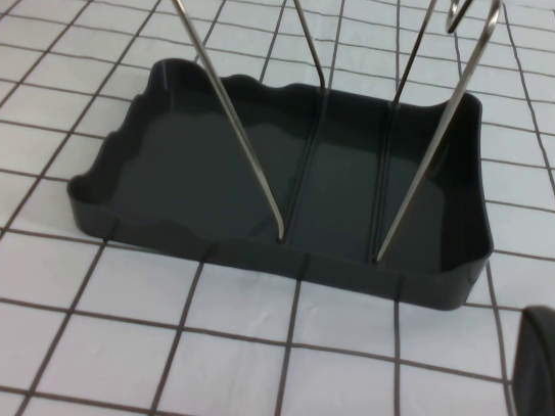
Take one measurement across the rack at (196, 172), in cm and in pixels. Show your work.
Real size ~ 23.0 cm
Edge pixels: (132, 104), (479, 117)
Size in pixels = sqrt((479 - 132)**2 + (117 - 104)**2) = 347 px
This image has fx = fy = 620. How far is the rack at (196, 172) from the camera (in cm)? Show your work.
Distance = focal length * real size / size in pixels = 620 * 23.0 / 347 = 41.1 cm
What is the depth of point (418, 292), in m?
0.320
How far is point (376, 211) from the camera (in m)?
0.377
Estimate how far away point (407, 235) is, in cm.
36.5
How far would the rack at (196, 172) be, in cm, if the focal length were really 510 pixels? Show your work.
Distance = focal length * real size / size in pixels = 510 * 23.0 / 347 = 33.8 cm
